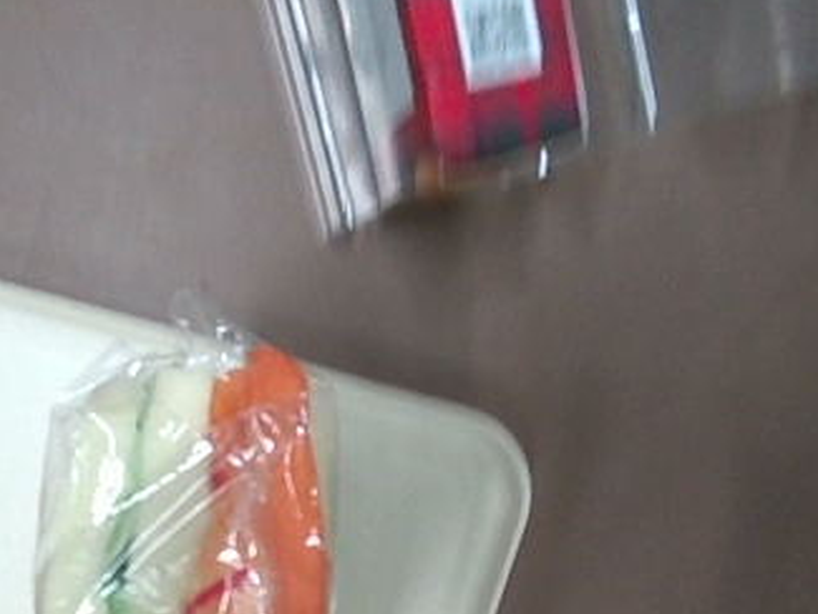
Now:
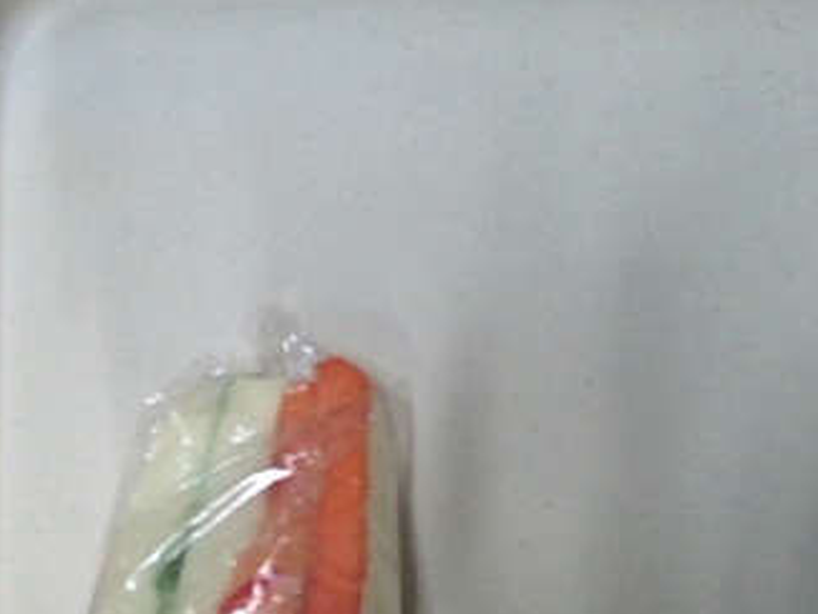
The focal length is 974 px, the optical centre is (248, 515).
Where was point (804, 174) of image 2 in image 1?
hidden
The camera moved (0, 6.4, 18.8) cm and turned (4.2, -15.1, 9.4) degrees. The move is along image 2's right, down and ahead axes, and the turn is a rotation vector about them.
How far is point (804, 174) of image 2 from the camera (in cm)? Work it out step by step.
Match in image 1: hidden, so can't triangulate
Estimated depth ≈ 16.8 cm
